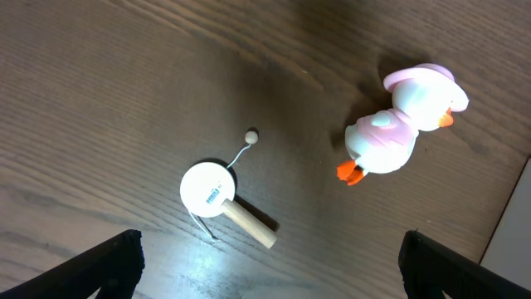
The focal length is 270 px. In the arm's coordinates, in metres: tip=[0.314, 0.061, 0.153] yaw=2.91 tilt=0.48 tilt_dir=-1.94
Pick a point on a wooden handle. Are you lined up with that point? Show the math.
Wooden handle: pixel (236, 213)
Going straight down, the gripper lands at: (254, 188)
Gap right in the picture ≈ -0.016 m
Gap up in the picture ≈ -0.020 m
Picture right, in the arm's axes = (cos(yaw), sin(yaw)) = (cos(2.91), sin(2.91)) = (-0.973, 0.230)
Picture up, in the arm's axes = (-sin(yaw), cos(yaw)) = (-0.230, -0.973)
Move = gap right × picture right + gap up × picture up = -0.016 × (-0.973, 0.230) + (-0.020) × (-0.230, -0.973) = (0.020, 0.016) m
New position = tip + move = (0.314, 0.061) + (0.020, 0.016) = (0.334, 0.077) m
Distance to move = √(0.020² + 0.016²) = 0.026 m
Lined up (within 0.02 m)? 0.026 ≥ 0.02, so no
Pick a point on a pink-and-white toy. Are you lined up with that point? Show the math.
Pink-and-white toy: pixel (428, 95)
Going straight down, the gripper lands at: (254, 188)
Gap right in the picture ≈ 0.137 m
Gap up in the picture ≈ 0.081 m
Picture right, in the arm's axes = (cos(yaw), sin(yaw)) = (cos(2.91), sin(2.91)) = (-0.973, 0.230)
Picture up, in the arm's axes = (-sin(yaw), cos(yaw)) = (-0.230, -0.973)
Move = gap right × picture right + gap up × picture up = 0.137 × (-0.973, 0.230) + 0.081 × (-0.230, -0.973) = (-0.152, -0.047) m
New position = tip + move = (0.314, 0.061) + (-0.152, -0.047) = (0.162, 0.014) m
Distance to move = √((-0.152)² + (-0.047)²) = 0.159 m
Lined up (within 0.02 m)? 0.159 ≥ 0.02, so no
